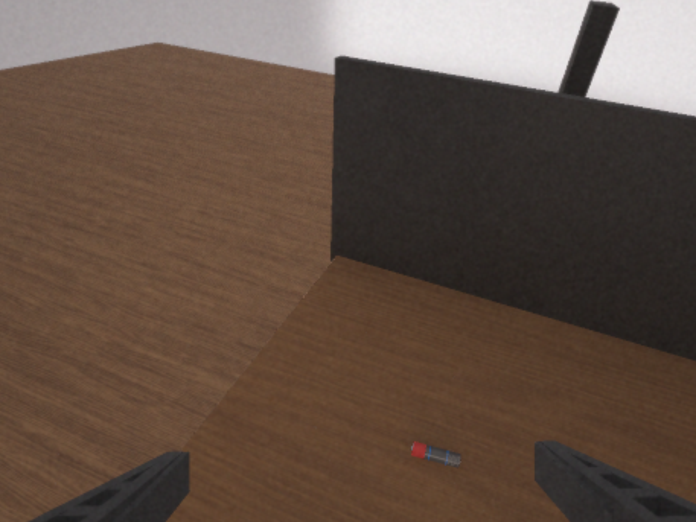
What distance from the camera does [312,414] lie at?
1.492ft

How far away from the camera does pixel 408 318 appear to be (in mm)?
584

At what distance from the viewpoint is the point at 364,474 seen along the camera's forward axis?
15.83 inches

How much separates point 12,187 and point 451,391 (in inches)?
101.91

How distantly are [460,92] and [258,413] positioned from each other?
0.440 meters

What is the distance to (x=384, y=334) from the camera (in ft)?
1.830

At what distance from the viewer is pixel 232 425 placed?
0.442m

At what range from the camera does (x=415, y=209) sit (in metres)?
0.592

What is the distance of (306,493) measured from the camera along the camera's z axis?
386mm

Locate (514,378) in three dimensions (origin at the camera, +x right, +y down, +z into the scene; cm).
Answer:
(21.4, 15.1, 50.4)

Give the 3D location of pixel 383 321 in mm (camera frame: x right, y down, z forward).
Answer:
(51, 88, 577)

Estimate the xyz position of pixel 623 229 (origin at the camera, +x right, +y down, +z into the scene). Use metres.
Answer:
(0.343, -0.040, 0.486)

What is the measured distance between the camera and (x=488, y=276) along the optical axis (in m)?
0.602

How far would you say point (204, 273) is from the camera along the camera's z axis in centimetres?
173.2
